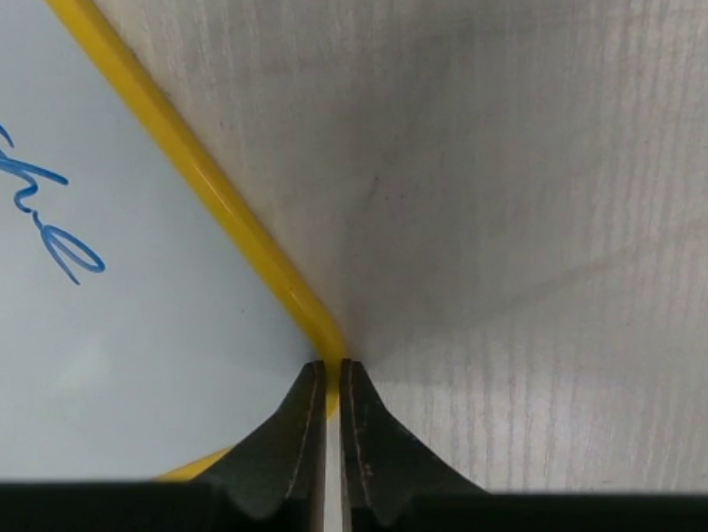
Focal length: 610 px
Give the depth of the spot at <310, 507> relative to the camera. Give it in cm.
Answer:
7.1 centimetres
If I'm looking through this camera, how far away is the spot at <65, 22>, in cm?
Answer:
12.7 centimetres
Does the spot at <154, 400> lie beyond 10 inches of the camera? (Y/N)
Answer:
N
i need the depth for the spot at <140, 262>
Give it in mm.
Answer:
150 millimetres
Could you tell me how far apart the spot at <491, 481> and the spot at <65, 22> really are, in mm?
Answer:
148 millimetres
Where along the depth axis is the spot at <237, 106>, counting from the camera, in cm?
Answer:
12.8 centimetres
